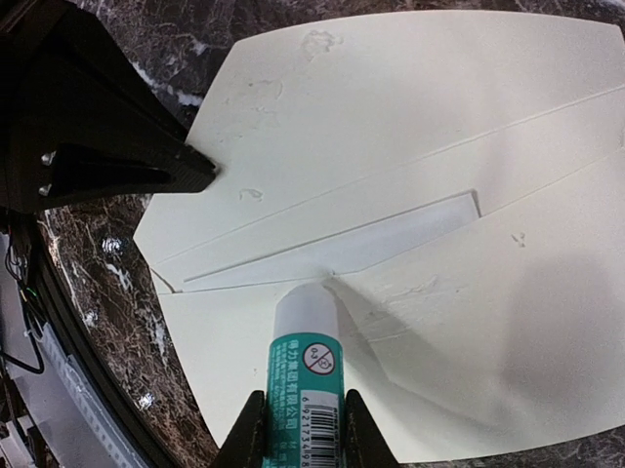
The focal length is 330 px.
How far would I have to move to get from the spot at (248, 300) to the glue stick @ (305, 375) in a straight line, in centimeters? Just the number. 5.6
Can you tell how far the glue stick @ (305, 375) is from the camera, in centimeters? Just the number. 8.4
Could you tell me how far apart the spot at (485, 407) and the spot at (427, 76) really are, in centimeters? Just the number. 11.2
